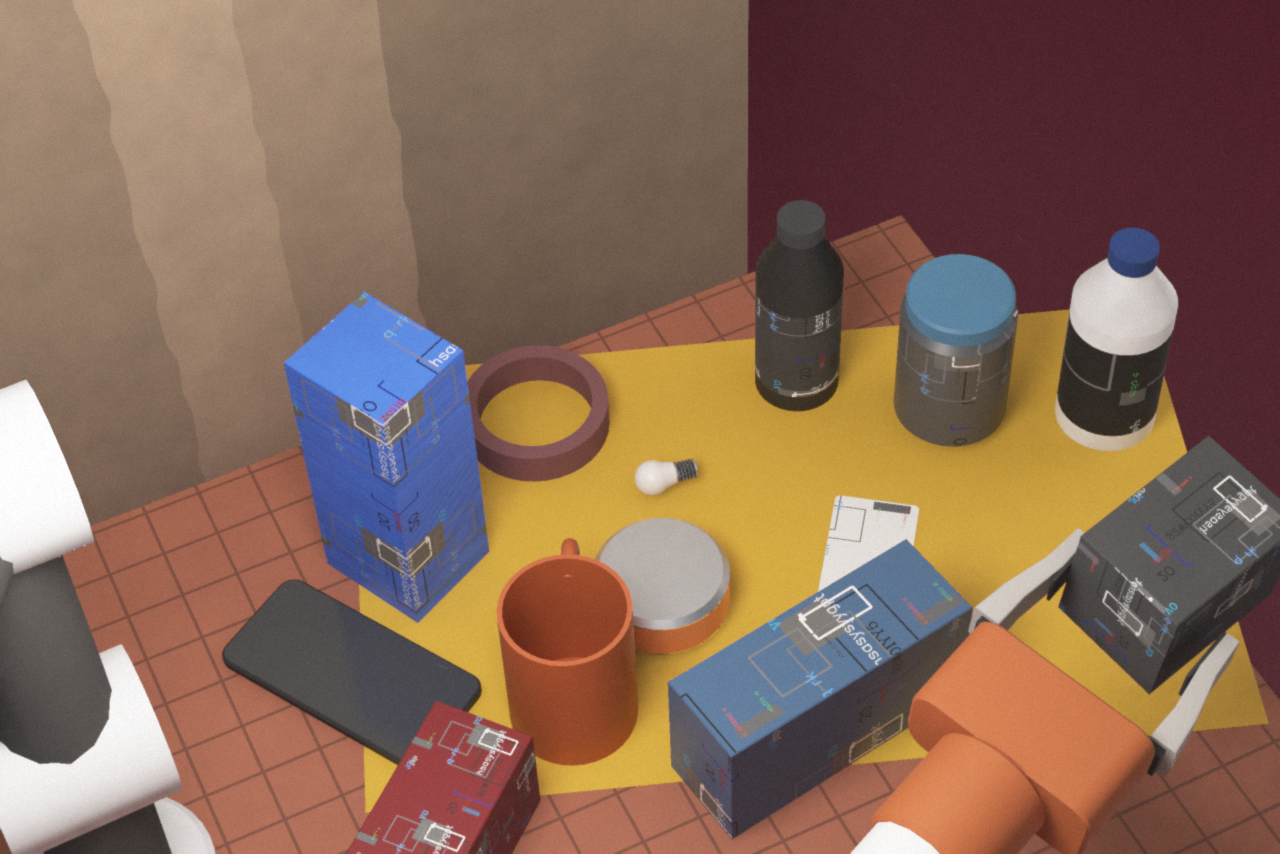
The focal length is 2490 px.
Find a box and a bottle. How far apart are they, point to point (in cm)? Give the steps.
Box: at (812, 687), depth ≈ 140.4 cm
Bottle: at (798, 312), depth ≈ 157.5 cm
Difference in the image plane ≈ 22.0 cm
Depth difference = 157.5 − 140.4 = 17.1 cm
Straight-line distance = √(difference in the image plane² + depth difference²) = √(22.0² + 17.1²) = 27.9 cm
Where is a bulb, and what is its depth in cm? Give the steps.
Pixel: (663, 475)
Edges: (635, 478), (697, 475)
Apparent size = √((697 − 635)² + (478 − 475)²) = 62 px
Physical size ≈ 4.1 cm
Distance from the camera = focal length × physical size / apparent size = 2490 × 4.1 / 62 = 164.7 cm
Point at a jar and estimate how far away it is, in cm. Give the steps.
Pixel: (955, 350)
Edges: (942, 445), (966, 255)
Apparent size = √((966 − 942)² + (445 − 255)²) = 192 px
Physical size ≈ 12.8 cm
Distance from the camera = focal length × physical size / apparent size = 2490 × 12.8 / 192 = 166.0 cm
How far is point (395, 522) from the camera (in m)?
1.47
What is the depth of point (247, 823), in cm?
146.5
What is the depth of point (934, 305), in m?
1.55
